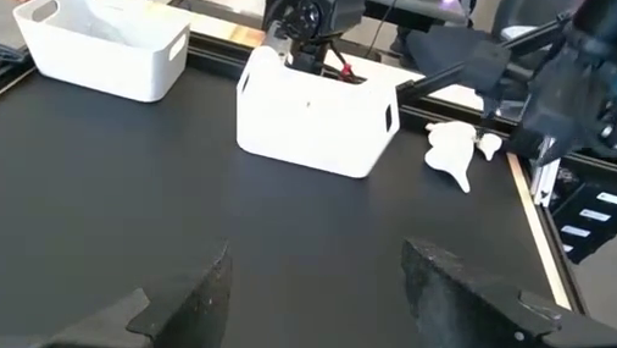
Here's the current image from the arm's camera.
What's the depth to the spot at 144,215?
Estimated at 39.5 centimeters.
What's the depth to the spot at 53,178?
Estimated at 39.9 centimeters.
What's the depth to the spot at 262,66?
Estimated at 52.7 centimeters.
What's the depth to the spot at 606,70?
Estimated at 36.3 centimeters.
What's the depth to the spot at 199,132?
Estimated at 50.8 centimeters.
What's the depth to the spot at 610,250?
Estimated at 185.8 centimeters.
depth from camera for the spot at 89,98
Looks like 50.6 centimeters.
